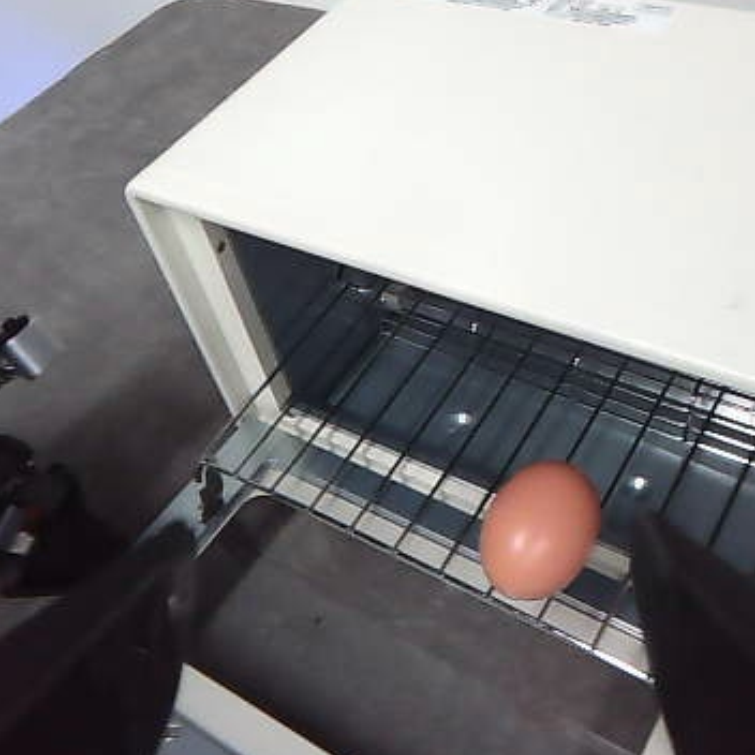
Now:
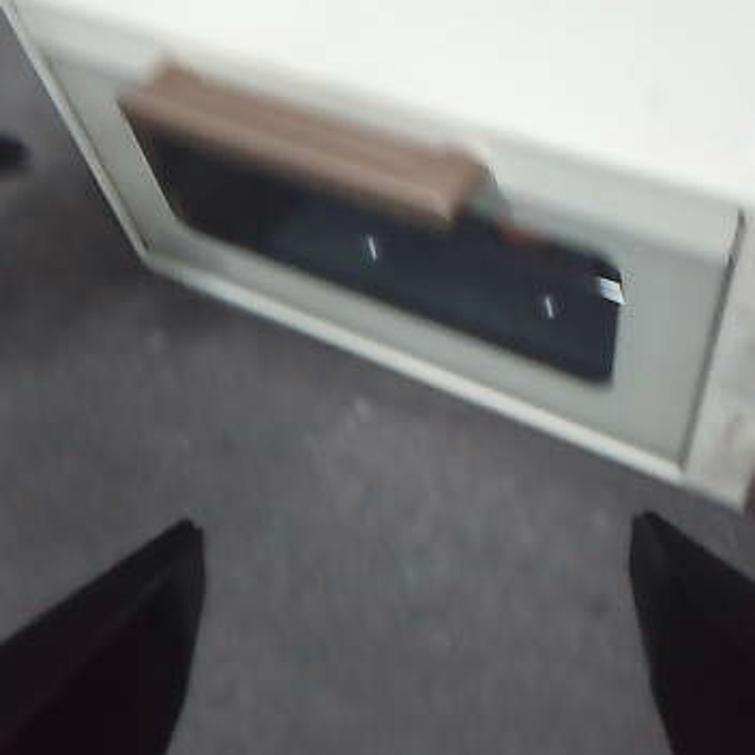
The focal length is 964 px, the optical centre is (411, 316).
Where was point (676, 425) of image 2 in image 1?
out of view
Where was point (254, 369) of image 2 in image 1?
[341, 540]
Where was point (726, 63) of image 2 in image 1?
out of view
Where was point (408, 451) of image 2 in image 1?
[494, 631]
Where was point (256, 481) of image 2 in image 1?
[341, 657]
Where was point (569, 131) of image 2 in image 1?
[655, 336]
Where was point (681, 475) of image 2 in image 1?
out of view
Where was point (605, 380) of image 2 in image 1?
hidden
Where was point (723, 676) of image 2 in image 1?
on the gripper
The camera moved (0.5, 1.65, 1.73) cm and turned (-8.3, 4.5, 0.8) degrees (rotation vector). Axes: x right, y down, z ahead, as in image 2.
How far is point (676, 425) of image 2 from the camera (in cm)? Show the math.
In image 1: out of view, so can't triangulate
Estimated depth ≈ 38.0 cm
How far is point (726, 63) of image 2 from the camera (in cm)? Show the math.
In image 1: out of view, so can't triangulate
Estimated depth ≈ 29.9 cm
